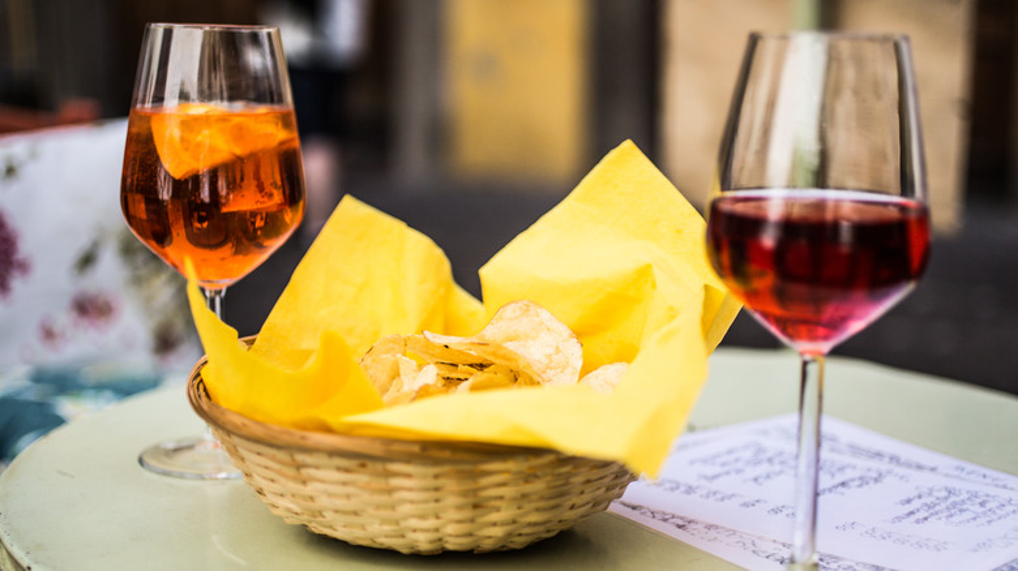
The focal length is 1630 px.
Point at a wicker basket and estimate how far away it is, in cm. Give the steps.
Pixel: (411, 484)
Edges: (192, 406), (619, 496)
Span in pixels = √((619 − 192)² + (496 − 406)²) = 436 px
Real span ≈ 17.2 cm
Depth = focal length × real span / span in pixels = 1630 × 17.2 / 436 = 64.3 cm
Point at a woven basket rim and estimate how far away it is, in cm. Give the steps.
Pixel: (339, 438)
Edges: (191, 403), (610, 462)
Span in pixels = √((610 − 191)² + (462 − 403)²) = 423 px
Real span ≈ 16.4 cm
Depth = focal length × real span / span in pixels = 1630 × 16.4 / 423 = 63.2 cm
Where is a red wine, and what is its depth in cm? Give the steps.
Pixel: (817, 257)
Edges: (710, 254), (924, 262)
Span in pixels = √((924 − 710)² + (262 − 254)²) = 214 px
Real span ≈ 7.9 cm
Depth = focal length × real span / span in pixels = 1630 × 7.9 / 214 = 60.2 cm
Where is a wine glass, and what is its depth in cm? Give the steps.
Pixel: (210, 172)
Edges: (195, 477), (218, 28)
Span in pixels = √((218 − 195)² + (477 − 28)²) = 450 px
Real span ≈ 22.1 cm
Depth = focal length × real span / span in pixels = 1630 × 22.1 / 450 = 80.1 cm
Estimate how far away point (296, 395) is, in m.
0.649
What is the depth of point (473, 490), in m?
0.637
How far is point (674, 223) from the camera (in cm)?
75.4
